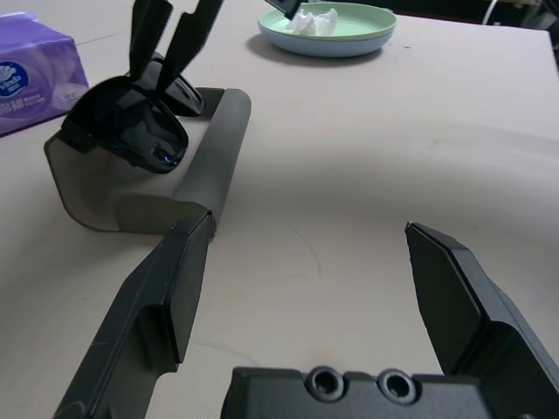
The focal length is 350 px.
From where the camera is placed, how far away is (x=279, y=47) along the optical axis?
465 mm

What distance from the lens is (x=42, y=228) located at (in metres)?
0.208

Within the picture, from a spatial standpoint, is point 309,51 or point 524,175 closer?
point 524,175

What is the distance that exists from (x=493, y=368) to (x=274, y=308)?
4.23 inches

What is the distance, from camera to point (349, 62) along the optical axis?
445 mm

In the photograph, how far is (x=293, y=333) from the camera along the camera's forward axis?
0.163m

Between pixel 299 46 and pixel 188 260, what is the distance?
1.345ft

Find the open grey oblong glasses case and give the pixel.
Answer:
(188, 166)

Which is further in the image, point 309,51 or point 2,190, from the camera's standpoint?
point 309,51

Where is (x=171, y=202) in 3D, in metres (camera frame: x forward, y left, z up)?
(0.188, 0.059, 0.004)

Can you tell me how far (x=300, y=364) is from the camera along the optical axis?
0.500ft

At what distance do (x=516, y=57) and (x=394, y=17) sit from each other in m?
0.177

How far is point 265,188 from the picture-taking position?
244 mm

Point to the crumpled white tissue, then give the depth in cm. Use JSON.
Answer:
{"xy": [313, 20], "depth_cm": 42.0}

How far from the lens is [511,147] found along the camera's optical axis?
0.956 feet

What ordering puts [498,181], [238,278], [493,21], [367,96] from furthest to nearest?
[493,21] > [367,96] > [498,181] > [238,278]

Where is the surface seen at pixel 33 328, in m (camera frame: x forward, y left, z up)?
(0.160, 0.115, -0.055)

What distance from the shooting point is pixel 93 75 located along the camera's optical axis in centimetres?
38.8

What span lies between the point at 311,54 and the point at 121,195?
34.6 cm
